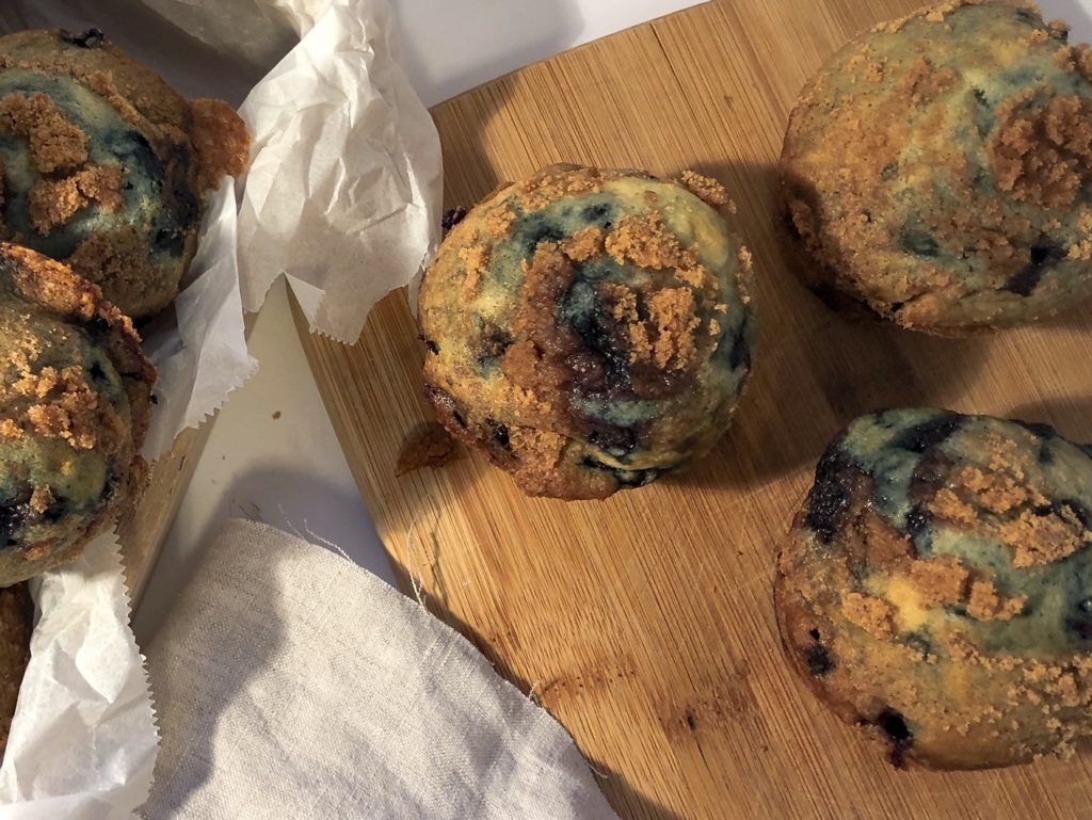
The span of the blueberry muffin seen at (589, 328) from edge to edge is 8 cm.
